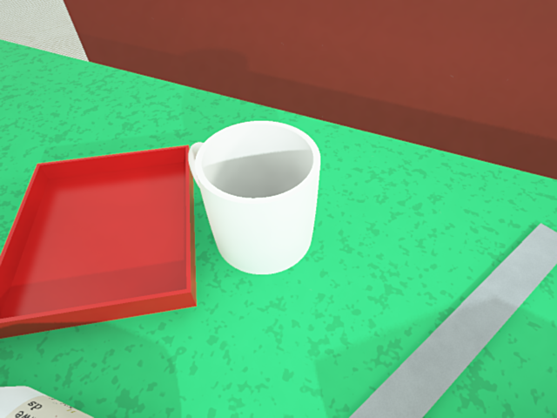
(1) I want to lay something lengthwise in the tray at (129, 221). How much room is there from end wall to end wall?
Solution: Roughly 0.17 meters.
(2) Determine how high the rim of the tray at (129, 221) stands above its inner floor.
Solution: Roughly 0.02 meters.
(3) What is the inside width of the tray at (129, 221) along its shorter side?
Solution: Roughly 0.14 meters.
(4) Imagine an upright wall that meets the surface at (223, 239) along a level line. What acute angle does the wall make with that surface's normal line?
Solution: Roughly 88°.
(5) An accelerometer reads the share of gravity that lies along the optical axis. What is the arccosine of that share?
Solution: Roughly 42°.
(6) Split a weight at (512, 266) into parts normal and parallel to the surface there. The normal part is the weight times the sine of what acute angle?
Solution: Roughly 90°.
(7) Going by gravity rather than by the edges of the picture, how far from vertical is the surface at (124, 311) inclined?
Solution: Roughly 0°.
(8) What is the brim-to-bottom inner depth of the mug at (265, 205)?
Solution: Roughly 0.08 meters.
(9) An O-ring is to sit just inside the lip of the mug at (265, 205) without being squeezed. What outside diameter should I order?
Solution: Roughly 0.08 meters.
